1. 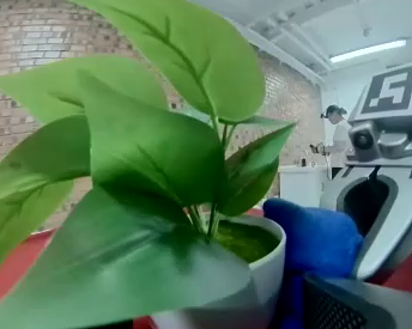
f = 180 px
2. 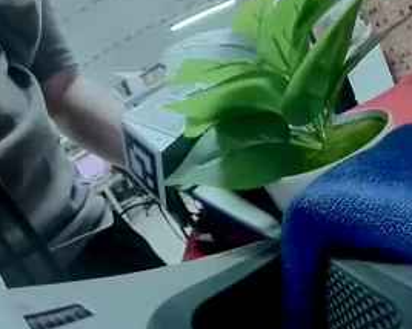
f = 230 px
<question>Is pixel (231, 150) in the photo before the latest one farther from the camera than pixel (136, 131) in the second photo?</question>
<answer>yes</answer>
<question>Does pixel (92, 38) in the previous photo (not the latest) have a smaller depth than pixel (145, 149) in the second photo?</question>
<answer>no</answer>
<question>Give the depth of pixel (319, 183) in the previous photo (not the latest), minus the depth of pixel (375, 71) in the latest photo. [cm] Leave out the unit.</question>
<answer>75</answer>
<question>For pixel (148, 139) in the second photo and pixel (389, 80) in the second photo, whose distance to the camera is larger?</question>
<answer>pixel (389, 80) in the second photo</answer>
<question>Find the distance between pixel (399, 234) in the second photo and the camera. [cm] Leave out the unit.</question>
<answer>7</answer>
